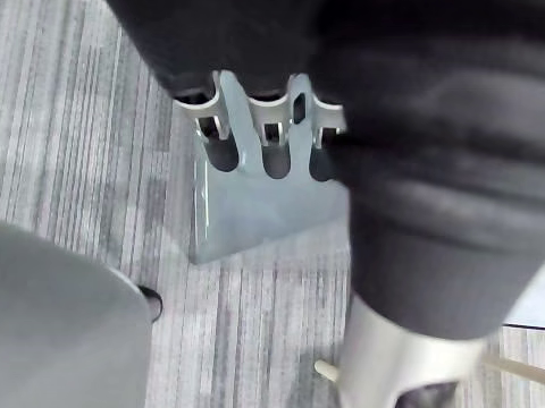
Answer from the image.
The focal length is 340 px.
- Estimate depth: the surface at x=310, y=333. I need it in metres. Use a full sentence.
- The surface at x=310, y=333 has a depth from the camera of 0.658 metres.
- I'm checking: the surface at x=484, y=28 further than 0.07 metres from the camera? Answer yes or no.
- no
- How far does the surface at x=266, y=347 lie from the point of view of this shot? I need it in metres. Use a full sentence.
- The surface at x=266, y=347 is at a depth of 0.627 metres.
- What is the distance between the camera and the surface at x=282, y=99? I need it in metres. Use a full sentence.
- Measured from the camera, the surface at x=282, y=99 is 0.111 metres away.
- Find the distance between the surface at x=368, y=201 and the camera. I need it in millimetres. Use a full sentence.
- The distance between the lens and the surface at x=368, y=201 is 62 millimetres.
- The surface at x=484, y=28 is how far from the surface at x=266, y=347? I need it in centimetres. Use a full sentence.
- Measured point to point, the surface at x=266, y=347 and the surface at x=484, y=28 are 65.4 centimetres apart.
